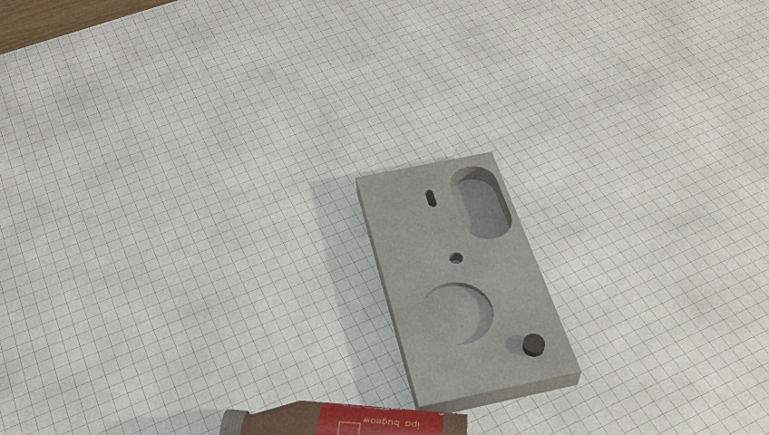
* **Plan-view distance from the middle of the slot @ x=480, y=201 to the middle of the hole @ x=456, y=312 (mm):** 104 millimetres
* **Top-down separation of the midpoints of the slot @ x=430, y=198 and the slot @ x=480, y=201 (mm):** 39 millimetres
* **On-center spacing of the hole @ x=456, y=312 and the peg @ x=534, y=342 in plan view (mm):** 59 millimetres
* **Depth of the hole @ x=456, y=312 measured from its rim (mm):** 5 millimetres
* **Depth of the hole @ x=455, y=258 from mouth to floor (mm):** 10 millimetres
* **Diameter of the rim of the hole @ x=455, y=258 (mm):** 11 millimetres
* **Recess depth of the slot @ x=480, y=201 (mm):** 16 millimetres
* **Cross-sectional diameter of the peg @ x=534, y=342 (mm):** 15 millimetres
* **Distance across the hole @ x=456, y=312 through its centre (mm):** 52 millimetres
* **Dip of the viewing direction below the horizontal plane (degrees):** 52 deg
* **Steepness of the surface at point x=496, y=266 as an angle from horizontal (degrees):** 0 deg
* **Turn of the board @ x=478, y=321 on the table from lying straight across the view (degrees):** 77 deg
